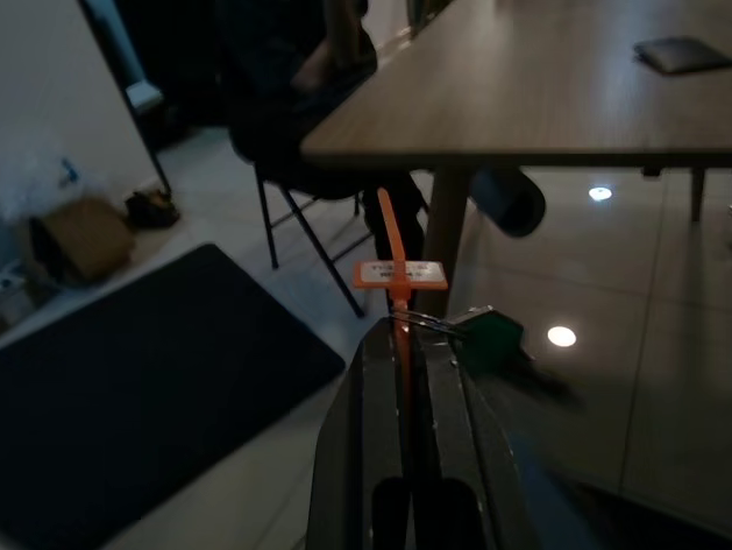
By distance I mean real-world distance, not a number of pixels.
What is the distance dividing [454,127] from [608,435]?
2.399ft

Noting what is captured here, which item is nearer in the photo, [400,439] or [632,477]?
[400,439]

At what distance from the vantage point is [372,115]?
503mm

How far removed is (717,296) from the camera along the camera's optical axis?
1.092 m

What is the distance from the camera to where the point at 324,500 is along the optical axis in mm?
66

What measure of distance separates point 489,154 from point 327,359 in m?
0.809

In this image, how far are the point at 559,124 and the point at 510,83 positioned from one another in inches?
5.19

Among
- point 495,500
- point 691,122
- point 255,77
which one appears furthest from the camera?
point 255,77

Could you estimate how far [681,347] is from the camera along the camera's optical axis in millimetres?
1002

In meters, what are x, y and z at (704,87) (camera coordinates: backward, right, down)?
(-0.424, 0.306, -0.169)

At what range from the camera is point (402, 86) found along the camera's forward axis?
1.861 ft

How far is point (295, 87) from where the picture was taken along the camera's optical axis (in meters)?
1.072

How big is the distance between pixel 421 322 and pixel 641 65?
53.5cm

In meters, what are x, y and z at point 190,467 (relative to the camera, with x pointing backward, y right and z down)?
(-0.947, -0.355, 0.391)

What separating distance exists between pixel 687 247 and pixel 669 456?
0.637m

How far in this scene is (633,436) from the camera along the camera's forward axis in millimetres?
877

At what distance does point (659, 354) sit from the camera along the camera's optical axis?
99.8 centimetres

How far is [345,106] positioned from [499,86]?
0.563ft

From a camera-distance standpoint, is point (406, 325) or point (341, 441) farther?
point (406, 325)

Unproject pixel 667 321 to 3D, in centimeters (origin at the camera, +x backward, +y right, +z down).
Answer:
(-106.5, 68.8, 10.5)

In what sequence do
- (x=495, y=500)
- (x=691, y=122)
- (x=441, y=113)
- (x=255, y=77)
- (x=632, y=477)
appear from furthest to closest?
(x=255, y=77), (x=632, y=477), (x=441, y=113), (x=691, y=122), (x=495, y=500)

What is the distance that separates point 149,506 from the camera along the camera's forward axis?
0.901 meters

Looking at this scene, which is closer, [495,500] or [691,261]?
[495,500]
